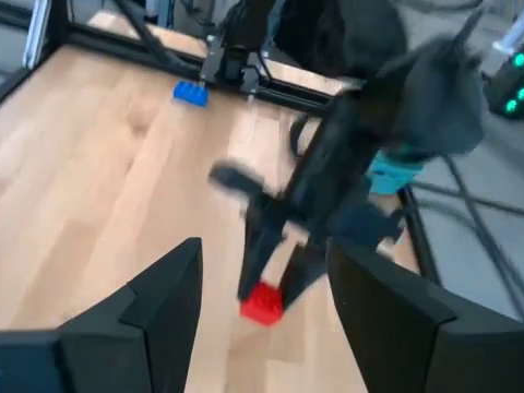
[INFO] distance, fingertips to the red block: 8.2 inches
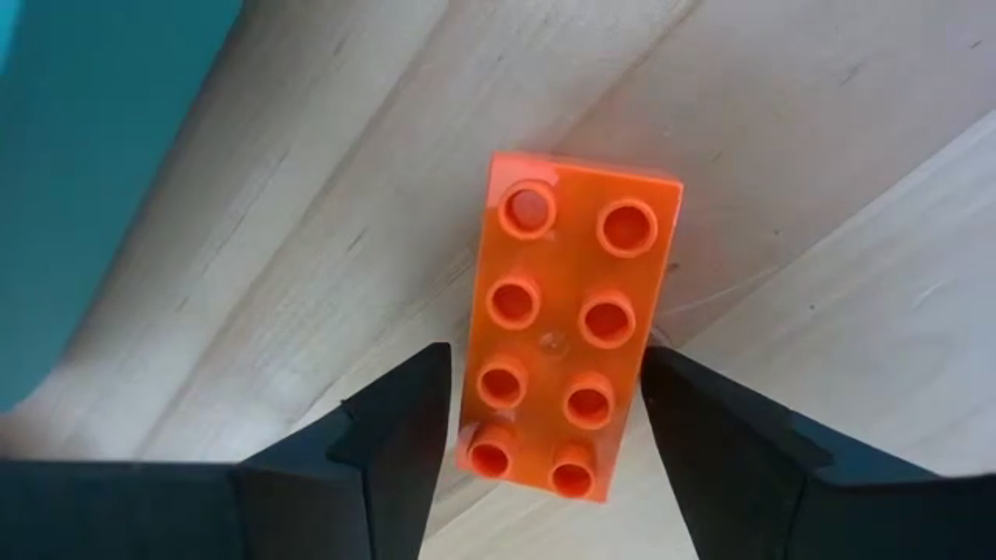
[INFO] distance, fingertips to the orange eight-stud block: 1.1 inches
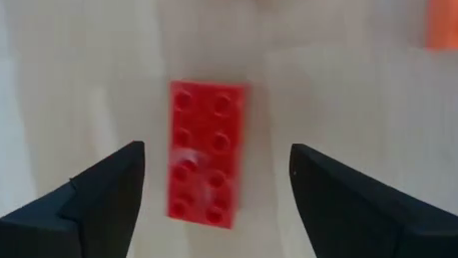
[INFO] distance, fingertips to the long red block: 1.1 inches
